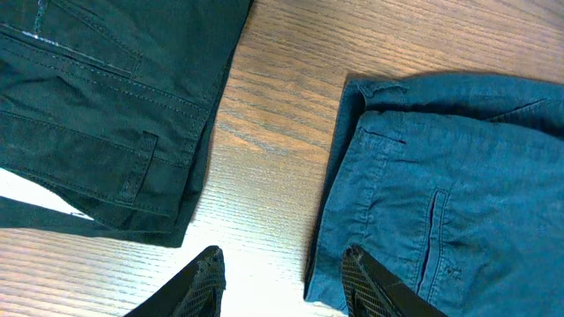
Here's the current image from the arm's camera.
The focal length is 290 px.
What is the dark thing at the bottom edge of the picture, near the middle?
The robot's gripper fingers
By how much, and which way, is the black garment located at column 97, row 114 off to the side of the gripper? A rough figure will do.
131 mm left
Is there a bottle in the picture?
No, there isn't one
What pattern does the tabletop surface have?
Wood grain
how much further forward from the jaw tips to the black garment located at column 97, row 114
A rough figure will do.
122 mm
